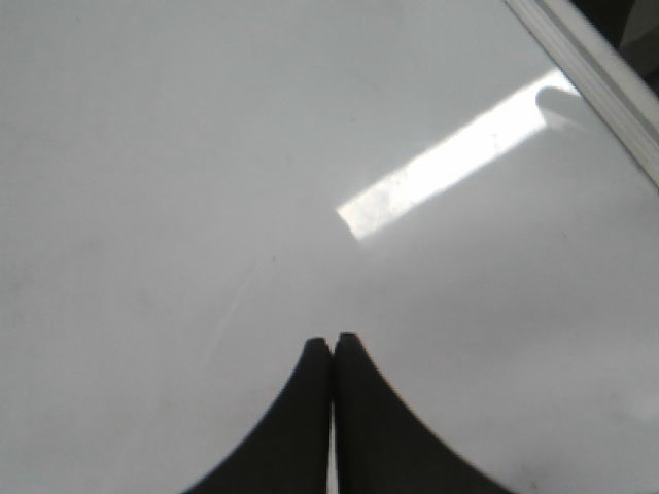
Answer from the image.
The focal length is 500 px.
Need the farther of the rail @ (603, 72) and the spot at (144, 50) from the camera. The spot at (144, 50).
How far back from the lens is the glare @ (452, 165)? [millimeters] About 247 mm.
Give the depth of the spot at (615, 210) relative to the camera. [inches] About 8.5 in.
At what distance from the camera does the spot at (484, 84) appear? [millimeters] About 249 mm.
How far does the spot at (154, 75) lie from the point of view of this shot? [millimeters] About 339 mm.
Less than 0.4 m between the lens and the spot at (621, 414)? Yes.
